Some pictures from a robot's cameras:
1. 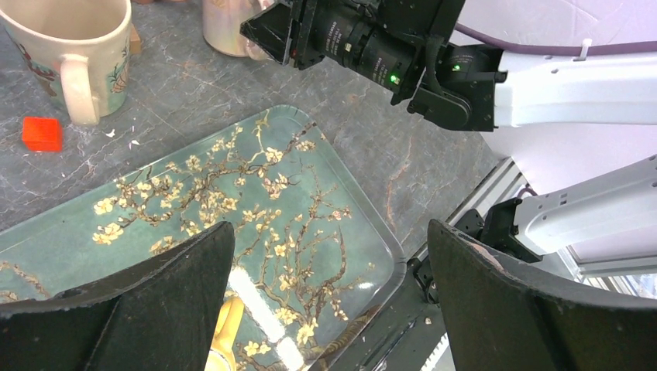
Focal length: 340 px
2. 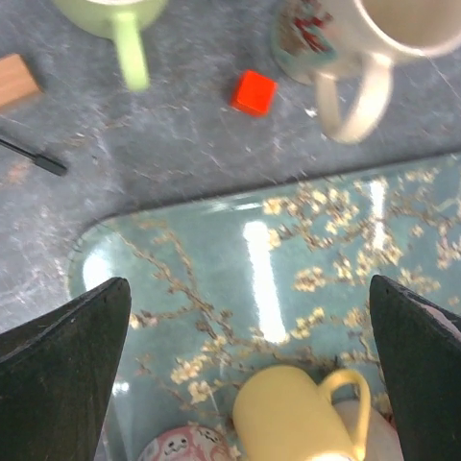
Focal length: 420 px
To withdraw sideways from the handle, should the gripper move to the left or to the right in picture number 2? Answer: left
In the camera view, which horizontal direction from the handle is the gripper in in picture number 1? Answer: right
